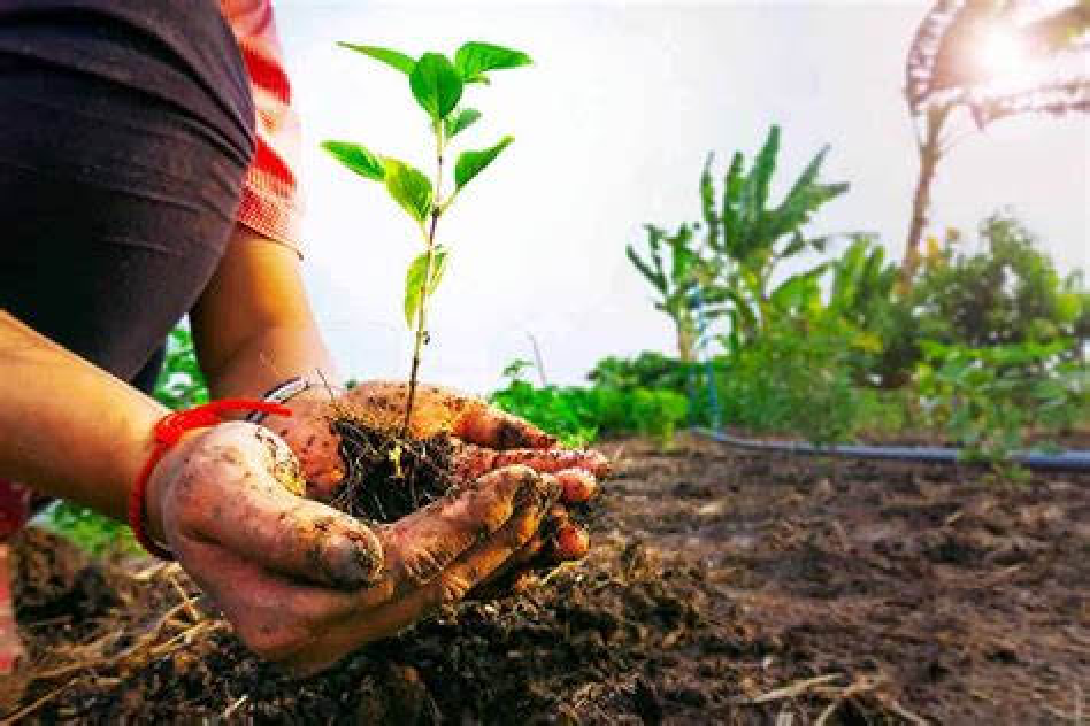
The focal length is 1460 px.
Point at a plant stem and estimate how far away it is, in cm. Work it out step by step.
Location: (426, 276)
Opposite edges: (408, 435), (442, 125)
Size in pixels = sqrt((442 - 408)**2 + (435 - 125)**2) = 312 px
Physical size ~ 13.5 cm
Distance from the camera = focal length * physical size / size in pixels = 1460 * 13.5 / 312 = 63.2 cm
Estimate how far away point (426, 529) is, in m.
0.52
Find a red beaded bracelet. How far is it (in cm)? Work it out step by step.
Location: (169, 439)
Opposite edges: (129, 524), (228, 398)
Size in pixels = sqrt((228 - 129)**2 + (524 - 398)**2) = 160 px
Physical size ~ 6.2 cm
Distance from the camera = focal length * physical size / size in pixels = 1460 * 6.2 / 160 = 56.6 cm
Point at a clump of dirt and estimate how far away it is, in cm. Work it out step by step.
Location: (389, 469)
Opposite edges: (346, 465), (454, 479)
Size in pixels = sqrt((454 - 346)**2 + (479 - 465)**2) = 109 px
Physical size ~ 4.7 cm
Distance from the camera = focal length * physical size / size in pixels = 1460 * 4.7 / 109 = 63.0 cm
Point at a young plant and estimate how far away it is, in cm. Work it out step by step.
Location: (415, 184)
Opposite edges: (405, 433), (442, 56)
Size in pixels = sqrt((442 - 405)**2 + (433 - 56)**2) = 379 px
Physical size ~ 15.7 cm
Distance from the camera = focal length * physical size / size in pixels = 1460 * 15.7 / 379 = 60.5 cm
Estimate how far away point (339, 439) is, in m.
0.64
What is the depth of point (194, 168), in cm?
67.7
